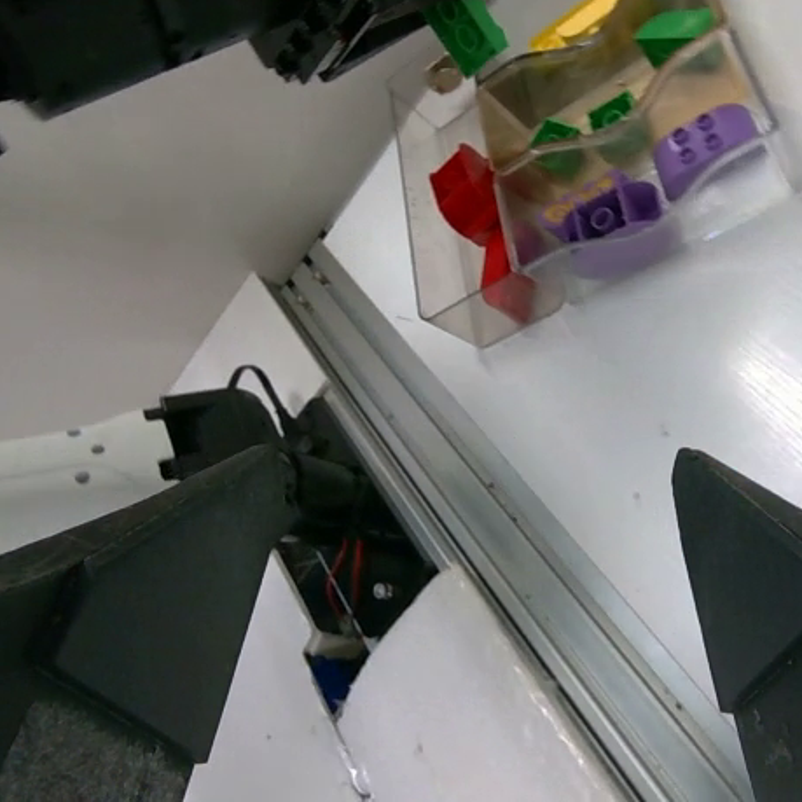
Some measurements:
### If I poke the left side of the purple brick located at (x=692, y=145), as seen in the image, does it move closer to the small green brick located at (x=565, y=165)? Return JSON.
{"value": "no"}

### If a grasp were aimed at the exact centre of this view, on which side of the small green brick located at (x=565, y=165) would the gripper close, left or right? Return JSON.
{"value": "left"}

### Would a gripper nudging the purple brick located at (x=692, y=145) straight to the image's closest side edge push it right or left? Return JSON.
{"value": "right"}

